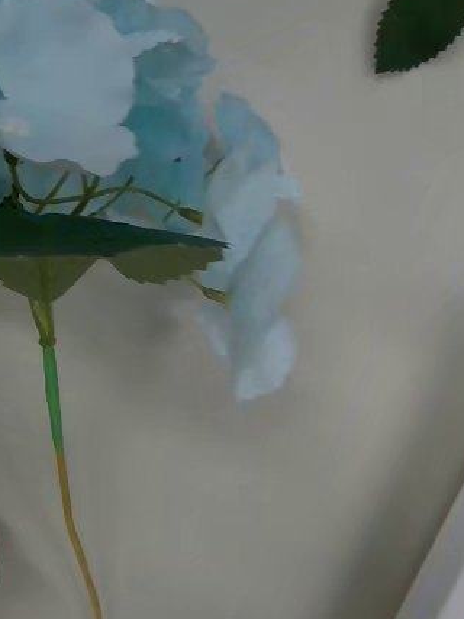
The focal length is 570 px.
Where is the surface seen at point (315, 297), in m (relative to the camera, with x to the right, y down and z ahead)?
(0.034, -0.004, 0.240)

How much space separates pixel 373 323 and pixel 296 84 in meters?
0.100

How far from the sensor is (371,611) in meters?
0.262

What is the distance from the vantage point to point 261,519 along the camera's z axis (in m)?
0.253

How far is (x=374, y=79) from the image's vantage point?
9.03 inches

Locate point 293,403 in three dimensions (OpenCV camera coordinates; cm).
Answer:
(2.6, 4.1, 24.6)

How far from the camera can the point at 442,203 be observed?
0.238m

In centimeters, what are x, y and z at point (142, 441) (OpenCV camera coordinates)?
(-3.9, 5.8, 24.4)

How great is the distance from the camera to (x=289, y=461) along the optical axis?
0.818ft

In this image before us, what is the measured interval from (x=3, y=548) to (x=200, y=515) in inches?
3.65

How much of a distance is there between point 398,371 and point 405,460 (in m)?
0.041

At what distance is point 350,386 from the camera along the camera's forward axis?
246mm

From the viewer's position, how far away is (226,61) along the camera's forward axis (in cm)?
22.5

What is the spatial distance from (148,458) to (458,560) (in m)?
0.132

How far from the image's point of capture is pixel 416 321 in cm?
24.4

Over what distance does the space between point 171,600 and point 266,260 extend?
0.164 metres

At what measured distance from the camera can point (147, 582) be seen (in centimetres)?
25.4

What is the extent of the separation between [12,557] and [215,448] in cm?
10.8
